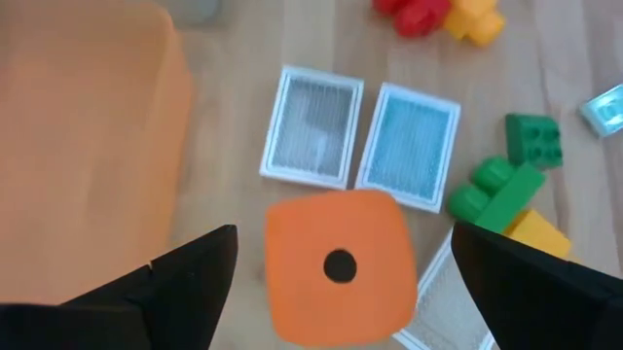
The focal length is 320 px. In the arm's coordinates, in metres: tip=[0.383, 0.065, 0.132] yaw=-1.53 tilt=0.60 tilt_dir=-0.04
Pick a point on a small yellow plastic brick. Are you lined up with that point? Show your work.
Small yellow plastic brick: pixel (531, 229)
Where the gripper would land if lowered straight down: (328, 241)
Error right in the picture ≈ 0.148 m
Error up in the picture ≈ 0.010 m
Picture right, in the arm's axes = (cos(yaw), sin(yaw)) = (cos(-1.53), sin(-1.53)) = (0.041, -0.999)
Picture up, in the arm's axes = (-sin(yaw), cos(yaw)) = (0.999, 0.041)
Move = error right * picture right + error up * picture up = 0.148 * (0.041, -0.999) + 0.010 * (0.999, 0.041) = (0.016, -0.147) m
New position = tip + move = (0.383, 0.065) + (0.016, -0.147) = (0.399, -0.082) m
Distance to move = sqrt(0.016^2 + (-0.147)^2) = 0.148 m
Lined up (within 0.02 m)? 0.148 >= 0.02, so no
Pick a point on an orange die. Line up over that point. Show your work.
Orange die: pixel (341, 261)
Where the gripper would land if lowered straight down: (328, 241)
Error right in the picture ≈ 0.006 m
Error up in the picture ≈ -0.009 m
Picture right, in the arm's axes = (cos(yaw), sin(yaw)) = (cos(-1.53), sin(-1.53)) = (0.041, -0.999)
Picture up, in the arm's axes = (-sin(yaw), cos(yaw)) = (0.999, 0.041)
Move = error right * picture right + error up * picture up = 0.006 * (0.041, -0.999) + (-0.009) * (0.999, 0.041) = (-0.009, -0.006) m
New position = tip + move = (0.383, 0.065) + (-0.009, -0.006) = (0.374, 0.059) m
Distance to move = sqrt((-0.009)^2 + (-0.006)^2) = 0.011 m
Lined up before moving (within 0.02 m)? 0.011 < 0.02, so yes
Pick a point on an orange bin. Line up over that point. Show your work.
Orange bin: pixel (95, 87)
Where the gripper would land if lowered straight down: (328, 241)
Error right in the picture ≈ -0.187 m
Error up in the picture ≈ 0.131 m
Picture right, in the arm's axes = (cos(yaw), sin(yaw)) = (cos(-1.53), sin(-1.53)) = (0.041, -0.999)
Picture up, in the arm's axes = (-sin(yaw), cos(yaw)) = (0.999, 0.041)
Move = error right * picture right + error up * picture up = -0.187 * (0.041, -0.999) + 0.131 * (0.999, 0.041) = (0.123, 0.192) m
New position = tip + move = (0.383, 0.065) + (0.123, 0.192) = (0.506, 0.257) m
Distance to move = sqrt(0.123^2 + 0.192^2) = 0.228 m
Lined up before moving (within 0.02 m)? 0.228 >= 0.02, so no
